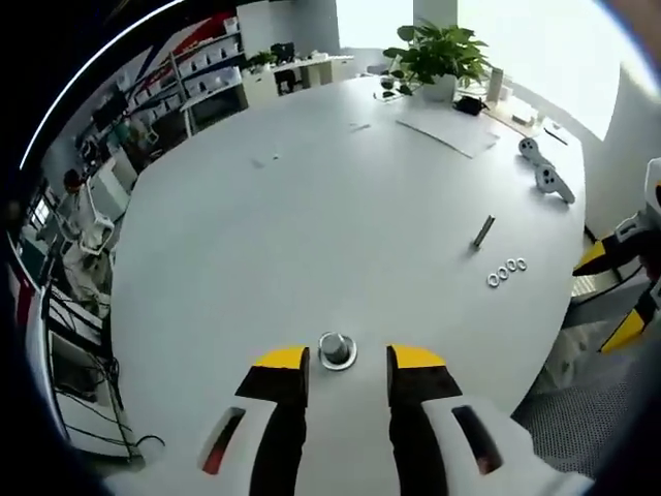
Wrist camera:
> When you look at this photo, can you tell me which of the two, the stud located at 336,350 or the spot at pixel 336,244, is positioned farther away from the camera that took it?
The spot at pixel 336,244
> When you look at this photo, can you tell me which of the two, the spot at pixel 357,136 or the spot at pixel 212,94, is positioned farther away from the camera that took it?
The spot at pixel 212,94
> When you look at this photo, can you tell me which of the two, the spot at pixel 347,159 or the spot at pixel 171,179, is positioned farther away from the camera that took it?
The spot at pixel 171,179
